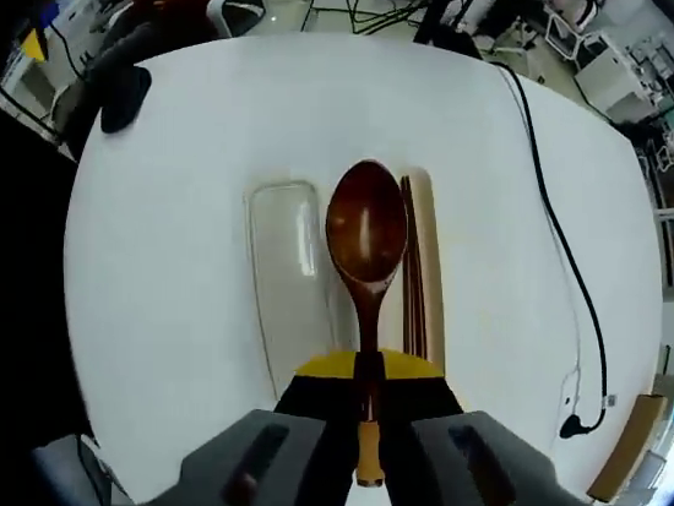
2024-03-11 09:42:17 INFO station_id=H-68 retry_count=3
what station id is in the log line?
The station id is H-68.
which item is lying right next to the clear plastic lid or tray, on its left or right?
A wooden spoon is just to the right of the clear plastic piece.
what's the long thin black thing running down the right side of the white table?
It's a black cable.
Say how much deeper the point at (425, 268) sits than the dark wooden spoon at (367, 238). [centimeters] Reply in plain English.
Something like 4.7 centimetres.
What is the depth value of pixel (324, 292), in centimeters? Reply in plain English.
About 18.6 centimetres from the camera.
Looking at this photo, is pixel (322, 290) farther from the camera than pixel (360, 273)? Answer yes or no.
yes
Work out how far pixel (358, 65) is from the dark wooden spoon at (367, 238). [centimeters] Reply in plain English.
approx 21.4 centimetres
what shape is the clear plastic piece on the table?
Long rectangle with rounded corners
